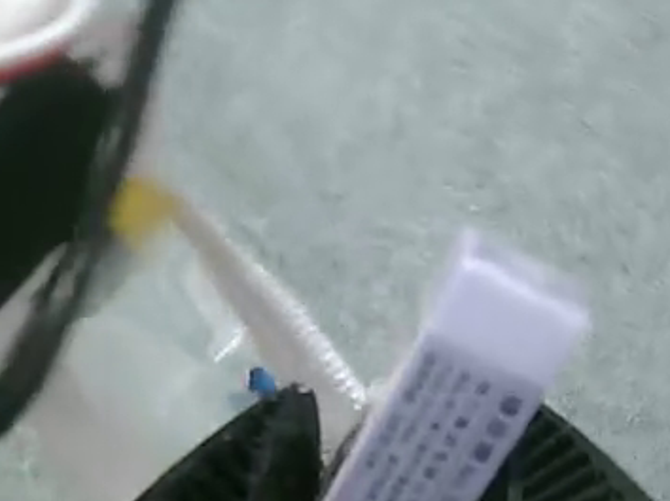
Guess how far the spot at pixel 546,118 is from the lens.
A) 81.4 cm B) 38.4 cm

B) 38.4 cm

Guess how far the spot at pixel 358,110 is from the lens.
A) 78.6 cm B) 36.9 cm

B) 36.9 cm

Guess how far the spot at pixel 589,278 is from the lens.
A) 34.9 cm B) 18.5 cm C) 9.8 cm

A) 34.9 cm

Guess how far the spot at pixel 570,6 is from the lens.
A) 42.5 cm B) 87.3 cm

A) 42.5 cm

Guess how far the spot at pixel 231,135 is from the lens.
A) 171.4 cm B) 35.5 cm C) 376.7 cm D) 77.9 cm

B) 35.5 cm

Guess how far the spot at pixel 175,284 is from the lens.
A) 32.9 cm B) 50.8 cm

A) 32.9 cm

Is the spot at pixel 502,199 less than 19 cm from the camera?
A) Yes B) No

B) No

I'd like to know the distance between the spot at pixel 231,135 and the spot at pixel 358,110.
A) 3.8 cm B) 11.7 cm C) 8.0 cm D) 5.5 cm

D) 5.5 cm

